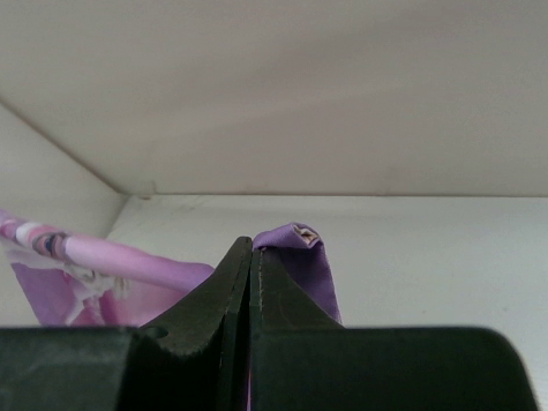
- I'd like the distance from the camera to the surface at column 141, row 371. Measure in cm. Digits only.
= 3
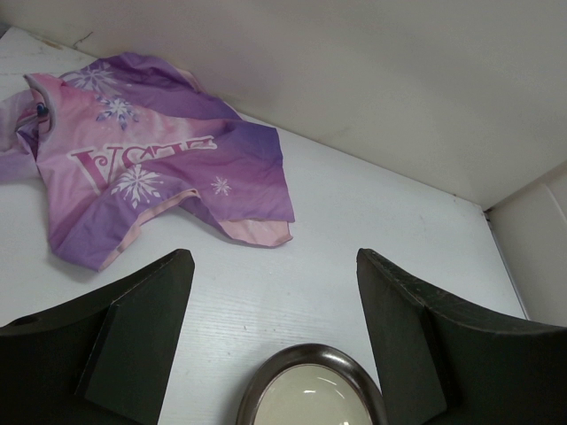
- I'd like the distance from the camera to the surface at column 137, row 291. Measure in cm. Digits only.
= 10
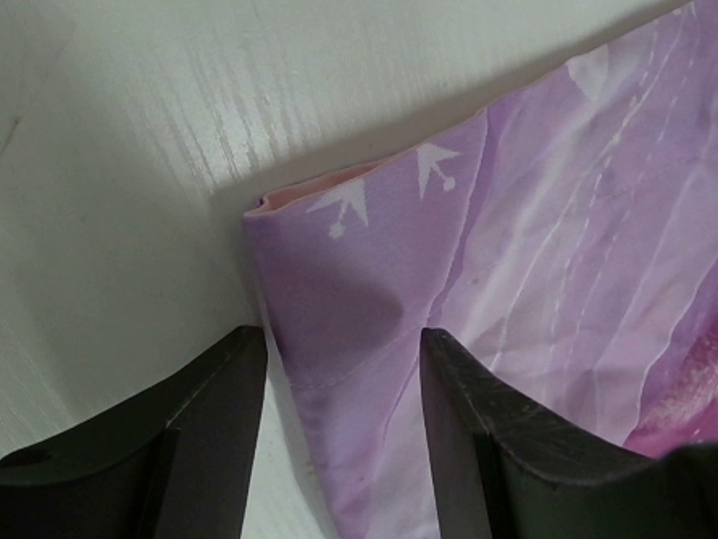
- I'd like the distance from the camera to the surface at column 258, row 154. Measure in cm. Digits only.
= 14
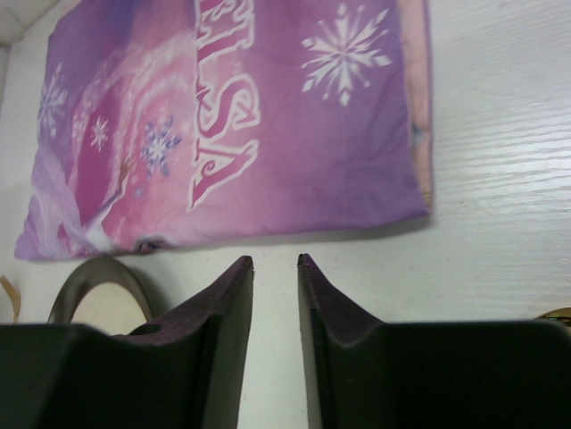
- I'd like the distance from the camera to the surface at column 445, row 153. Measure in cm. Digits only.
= 21
